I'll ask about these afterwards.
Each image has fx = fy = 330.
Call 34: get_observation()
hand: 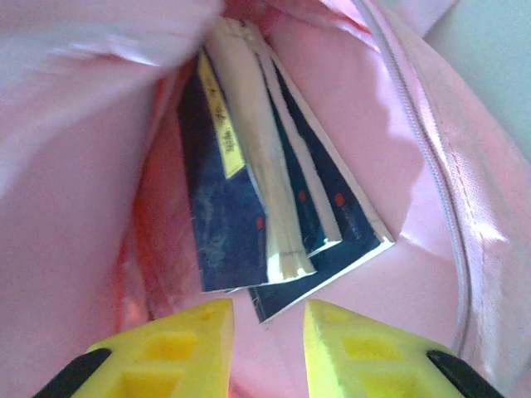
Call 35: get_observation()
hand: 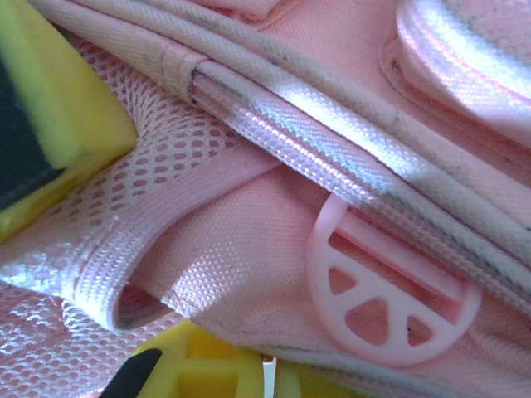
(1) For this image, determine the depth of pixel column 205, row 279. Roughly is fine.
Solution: About 6 centimetres
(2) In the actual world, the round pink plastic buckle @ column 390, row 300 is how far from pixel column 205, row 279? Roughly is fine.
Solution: About 4 centimetres
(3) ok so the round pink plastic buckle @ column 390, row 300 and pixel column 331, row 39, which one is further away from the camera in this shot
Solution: Pixel column 331, row 39
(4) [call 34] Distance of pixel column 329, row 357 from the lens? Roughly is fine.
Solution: About 6 centimetres
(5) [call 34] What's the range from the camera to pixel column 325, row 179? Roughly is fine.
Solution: About 20 centimetres
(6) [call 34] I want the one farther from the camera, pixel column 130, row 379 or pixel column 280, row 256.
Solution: Pixel column 280, row 256
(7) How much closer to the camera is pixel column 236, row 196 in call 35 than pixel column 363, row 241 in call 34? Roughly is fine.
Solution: 12 centimetres
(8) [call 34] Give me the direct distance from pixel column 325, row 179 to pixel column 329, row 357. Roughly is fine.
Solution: About 15 centimetres
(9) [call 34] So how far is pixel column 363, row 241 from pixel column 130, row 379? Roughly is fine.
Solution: About 15 centimetres
